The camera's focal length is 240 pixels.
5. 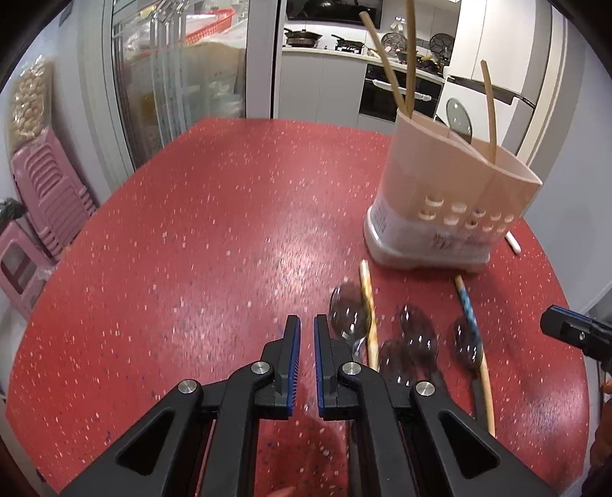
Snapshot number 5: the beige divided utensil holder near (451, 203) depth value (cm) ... 18.4
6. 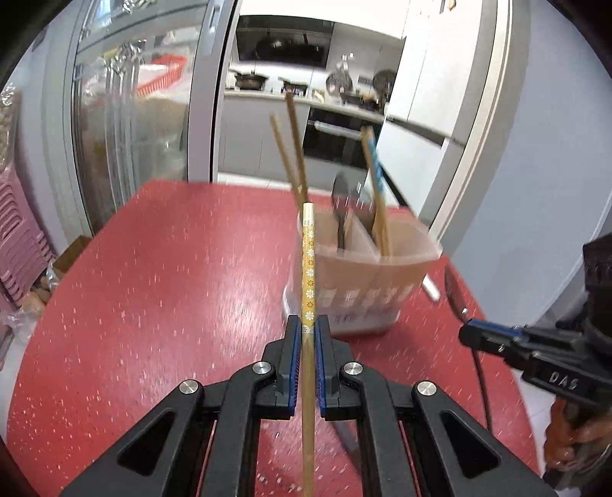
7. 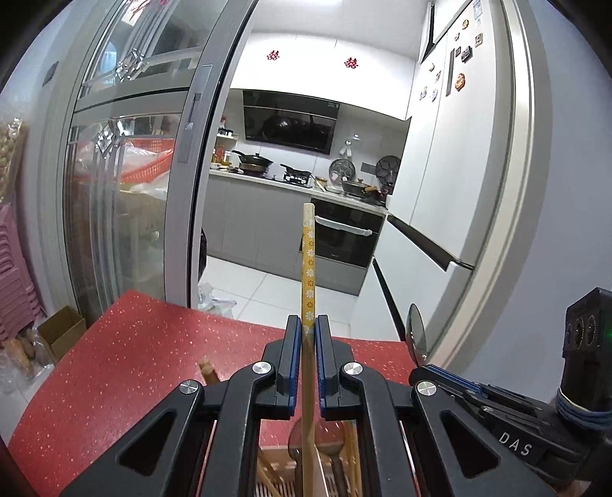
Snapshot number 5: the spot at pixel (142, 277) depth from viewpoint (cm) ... 22.8
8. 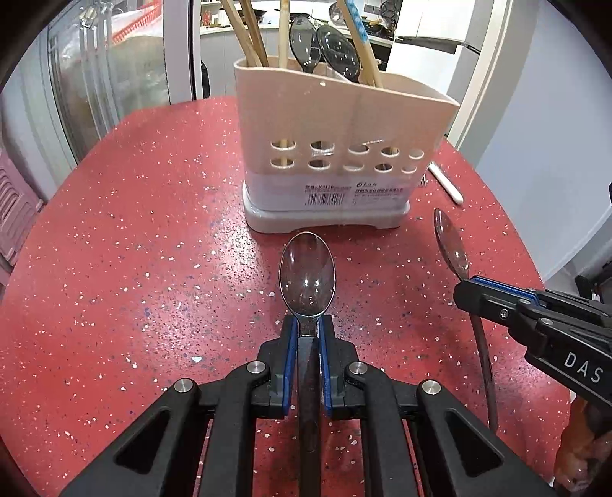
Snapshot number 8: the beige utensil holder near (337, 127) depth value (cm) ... 12.2
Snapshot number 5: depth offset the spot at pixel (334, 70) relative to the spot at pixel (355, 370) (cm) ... 131.9
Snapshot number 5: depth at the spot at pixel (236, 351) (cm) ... 19.2
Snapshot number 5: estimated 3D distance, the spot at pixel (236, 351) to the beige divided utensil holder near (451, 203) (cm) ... 23.8
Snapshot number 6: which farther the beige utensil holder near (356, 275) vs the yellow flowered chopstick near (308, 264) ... beige utensil holder
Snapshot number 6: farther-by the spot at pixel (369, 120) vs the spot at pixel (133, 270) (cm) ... 131.0
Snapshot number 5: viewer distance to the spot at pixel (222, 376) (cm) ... 17.6
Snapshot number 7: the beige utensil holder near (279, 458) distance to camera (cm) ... 15.2
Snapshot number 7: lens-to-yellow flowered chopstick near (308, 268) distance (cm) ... 13.4
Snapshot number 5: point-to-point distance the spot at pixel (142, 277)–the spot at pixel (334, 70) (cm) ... 194.9
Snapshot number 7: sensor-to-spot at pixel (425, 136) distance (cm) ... 84.9
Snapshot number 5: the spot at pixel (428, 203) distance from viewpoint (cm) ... 18.9
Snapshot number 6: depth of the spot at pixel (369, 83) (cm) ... 174.1
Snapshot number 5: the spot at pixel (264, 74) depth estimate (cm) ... 44.7
